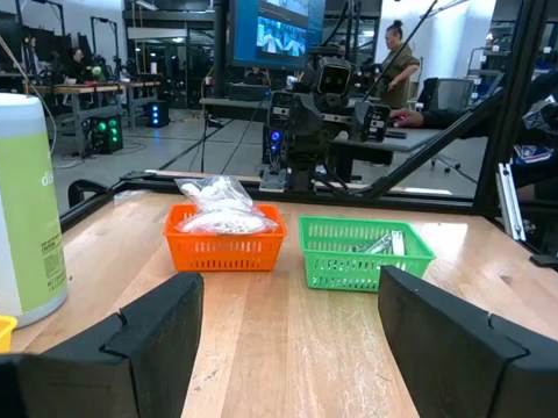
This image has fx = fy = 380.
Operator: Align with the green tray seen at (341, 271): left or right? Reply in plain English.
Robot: right
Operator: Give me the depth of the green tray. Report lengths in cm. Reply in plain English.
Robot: The depth is 44.2 cm.
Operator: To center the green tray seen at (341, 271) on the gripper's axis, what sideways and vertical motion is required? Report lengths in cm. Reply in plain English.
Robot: You'd move 8.9 cm to the right and 16.0 cm down.
